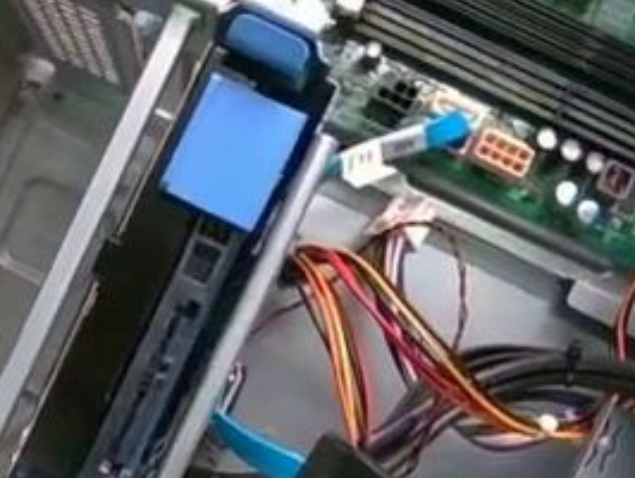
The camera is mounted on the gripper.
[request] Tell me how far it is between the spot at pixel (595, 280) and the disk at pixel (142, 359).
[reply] around 8.4 inches
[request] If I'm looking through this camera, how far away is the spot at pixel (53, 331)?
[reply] around 7.6 inches
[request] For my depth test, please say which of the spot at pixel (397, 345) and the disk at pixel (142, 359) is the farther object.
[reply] the spot at pixel (397, 345)
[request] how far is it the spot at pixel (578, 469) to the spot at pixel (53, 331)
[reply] around 7.0 inches
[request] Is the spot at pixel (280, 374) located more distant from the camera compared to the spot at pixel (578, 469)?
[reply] yes
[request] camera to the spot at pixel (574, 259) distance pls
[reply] around 14.1 inches
